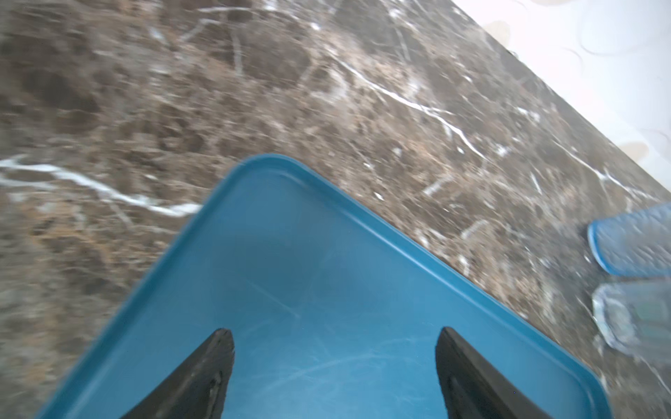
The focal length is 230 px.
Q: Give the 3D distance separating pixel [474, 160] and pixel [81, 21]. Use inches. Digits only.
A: 13.6
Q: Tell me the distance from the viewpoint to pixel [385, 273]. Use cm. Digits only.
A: 18.1
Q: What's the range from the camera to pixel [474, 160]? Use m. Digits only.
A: 0.259
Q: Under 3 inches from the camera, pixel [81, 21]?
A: no
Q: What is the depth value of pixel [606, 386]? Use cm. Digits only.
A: 23.8
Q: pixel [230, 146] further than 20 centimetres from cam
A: no
